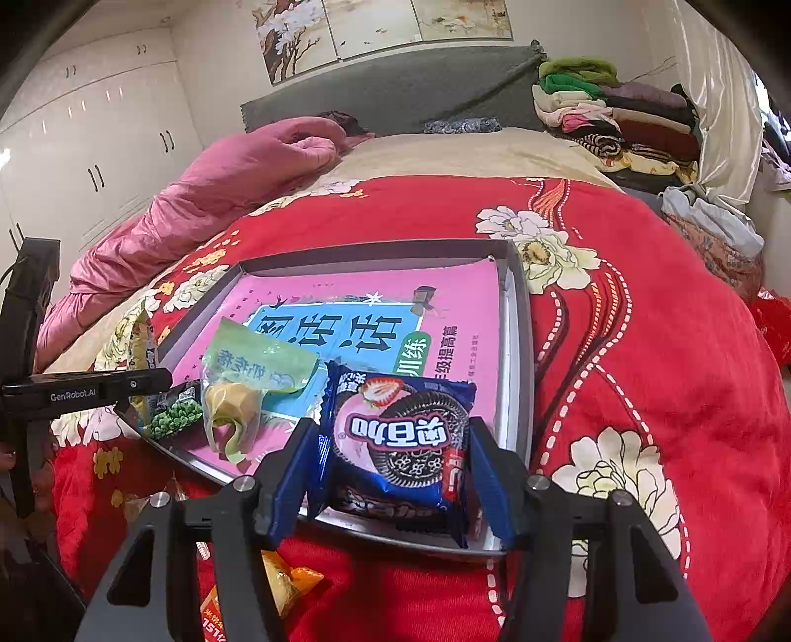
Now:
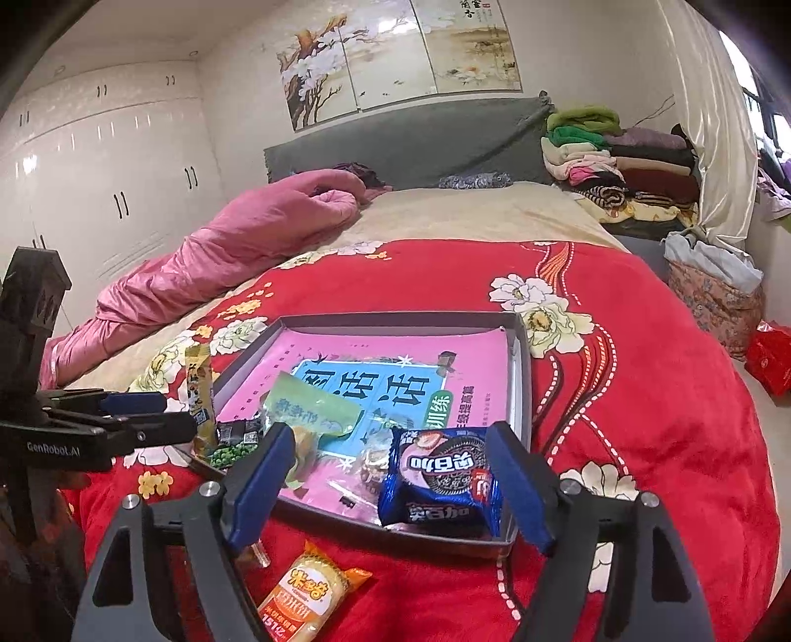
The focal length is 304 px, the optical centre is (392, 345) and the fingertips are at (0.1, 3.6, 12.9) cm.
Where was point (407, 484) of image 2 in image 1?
[344, 463]
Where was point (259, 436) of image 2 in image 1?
[196, 396]
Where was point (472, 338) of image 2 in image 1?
[456, 270]
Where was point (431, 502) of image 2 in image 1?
[377, 495]
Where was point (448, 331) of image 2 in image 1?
[426, 263]
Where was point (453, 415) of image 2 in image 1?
[430, 362]
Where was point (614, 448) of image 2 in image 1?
[637, 410]
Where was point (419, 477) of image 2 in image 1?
[363, 453]
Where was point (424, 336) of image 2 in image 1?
[399, 270]
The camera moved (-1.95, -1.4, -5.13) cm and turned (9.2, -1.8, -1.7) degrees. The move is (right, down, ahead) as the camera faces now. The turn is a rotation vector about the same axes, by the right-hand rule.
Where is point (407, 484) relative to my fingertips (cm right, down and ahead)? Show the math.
Match in image 1: (344, 463)
Lens distortion: small
Without the rotation = (344, 463) rotated by (-9.2, 1.8, 1.7) degrees = (346, 521)
Parallax in x = 346 - 407 = -61 px
Pixels from centre = 346 - 392 = -46 px
Depth = (focal length · move right - pixels from centre · move ahead) / parallax = (304 · (-1.95) - (-46) · (-5.13)) / (-61) = (-592.8 - 235.98) / (-61) = -828.78 / (-61) = 13.6 cm
Right of the camera ≈ 0.7 cm
Down from the camera ≈ 6.7 cm
From the fingertips = (right, down, depth) - fingertips = (0.7, 6.7, 13.6) - (0.1, 3.6, 12.9) = (0.6, 3.1, 0.7) cm
Between the fingers? no
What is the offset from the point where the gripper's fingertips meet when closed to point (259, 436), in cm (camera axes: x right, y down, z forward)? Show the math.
Match in image 1: (196, 396)
Lens distortion: too large to triangulate
Estimated depth ≈ 23.2 cm
Right of the camera ≈ -11.3 cm
Down from the camera ≈ 7.7 cm
From the fingertips = (right, down, depth) - fingertips = (-11.3, 7.7, 23.2) - (0.1, 3.6, 12.9) = (-11.4, 4.1, 10.3) cm
Between the fingers? no
